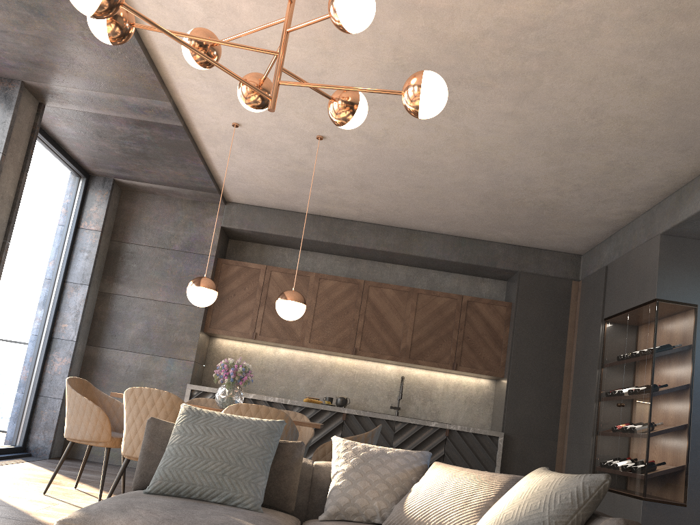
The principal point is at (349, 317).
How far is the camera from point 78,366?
647cm

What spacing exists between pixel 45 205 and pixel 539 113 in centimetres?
457

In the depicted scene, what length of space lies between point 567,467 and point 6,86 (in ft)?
20.2

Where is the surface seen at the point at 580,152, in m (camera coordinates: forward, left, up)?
(4.54, -1.73, 1.25)

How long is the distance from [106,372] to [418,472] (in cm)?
467

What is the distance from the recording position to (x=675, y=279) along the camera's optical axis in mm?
5024

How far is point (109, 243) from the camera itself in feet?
22.2

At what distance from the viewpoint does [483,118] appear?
4.28 m

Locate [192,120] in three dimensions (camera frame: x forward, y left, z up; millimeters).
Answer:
(5006, 1307, 1635)

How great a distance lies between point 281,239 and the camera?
6980 mm

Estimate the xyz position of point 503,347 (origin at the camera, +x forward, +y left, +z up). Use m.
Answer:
(6.77, -1.72, -0.33)

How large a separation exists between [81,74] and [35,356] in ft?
9.74

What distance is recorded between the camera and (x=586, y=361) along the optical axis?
6.19 m

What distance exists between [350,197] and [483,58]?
107 inches

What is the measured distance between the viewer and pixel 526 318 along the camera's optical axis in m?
6.67

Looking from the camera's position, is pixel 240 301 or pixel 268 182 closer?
pixel 268 182

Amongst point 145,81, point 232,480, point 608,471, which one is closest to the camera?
point 232,480

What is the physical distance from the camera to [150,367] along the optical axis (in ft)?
21.5

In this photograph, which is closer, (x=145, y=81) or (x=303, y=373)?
(x=145, y=81)

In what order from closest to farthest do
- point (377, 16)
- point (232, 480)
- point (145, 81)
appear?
point (232, 480) → point (377, 16) → point (145, 81)

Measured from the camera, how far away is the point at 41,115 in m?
5.00

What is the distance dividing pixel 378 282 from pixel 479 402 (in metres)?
1.82
